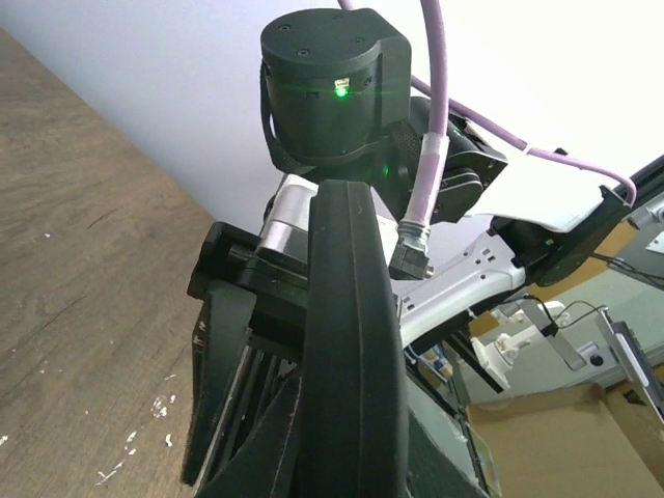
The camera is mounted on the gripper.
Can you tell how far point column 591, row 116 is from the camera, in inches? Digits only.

26.7

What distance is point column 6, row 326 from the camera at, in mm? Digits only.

338

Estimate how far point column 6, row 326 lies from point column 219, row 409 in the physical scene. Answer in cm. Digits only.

29.1

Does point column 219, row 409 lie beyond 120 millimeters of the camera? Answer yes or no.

yes

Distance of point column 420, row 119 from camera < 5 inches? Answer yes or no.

no

